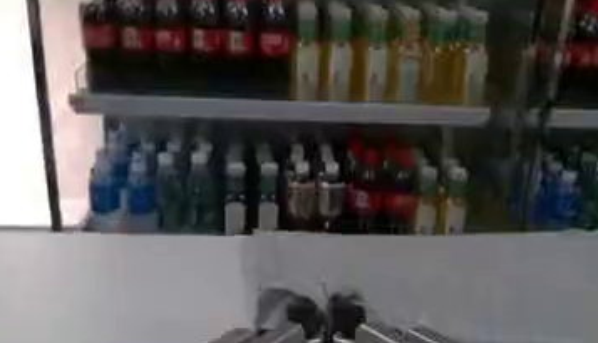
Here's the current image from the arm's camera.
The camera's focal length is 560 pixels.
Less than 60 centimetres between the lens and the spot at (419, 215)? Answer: no
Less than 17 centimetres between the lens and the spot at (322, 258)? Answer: no
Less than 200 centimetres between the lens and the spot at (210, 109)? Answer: yes
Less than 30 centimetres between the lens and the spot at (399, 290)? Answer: no
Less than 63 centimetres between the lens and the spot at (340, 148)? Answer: no
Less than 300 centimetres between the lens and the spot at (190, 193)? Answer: yes
